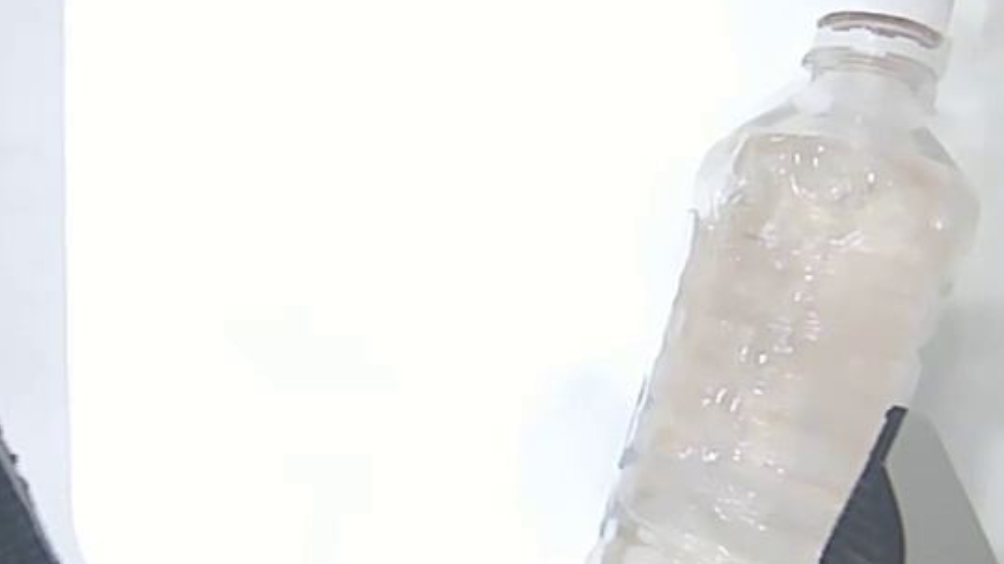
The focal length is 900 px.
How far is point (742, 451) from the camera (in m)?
0.209
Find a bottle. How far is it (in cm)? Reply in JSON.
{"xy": [829, 211], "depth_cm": 19.9}
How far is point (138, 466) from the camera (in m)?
0.337
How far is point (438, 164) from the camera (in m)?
0.287
